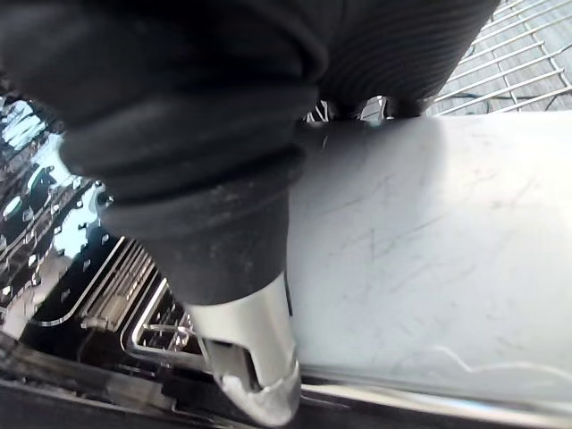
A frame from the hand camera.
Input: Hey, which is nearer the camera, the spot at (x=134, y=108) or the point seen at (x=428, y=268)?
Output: The spot at (x=134, y=108)
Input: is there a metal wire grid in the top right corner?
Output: yes, there's a metal wire grid up there.
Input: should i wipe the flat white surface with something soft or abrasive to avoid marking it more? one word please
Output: soft
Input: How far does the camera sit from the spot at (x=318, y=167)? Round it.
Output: 4 in
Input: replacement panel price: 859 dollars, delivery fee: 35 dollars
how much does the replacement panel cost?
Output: the replacement panel costs 859 dollars.
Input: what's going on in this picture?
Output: a black-covered arm with a silvery tip reaches down beside a scuffed white flat surface, with shiny dark parts and metal wires on the left and a wire grid at the top right.
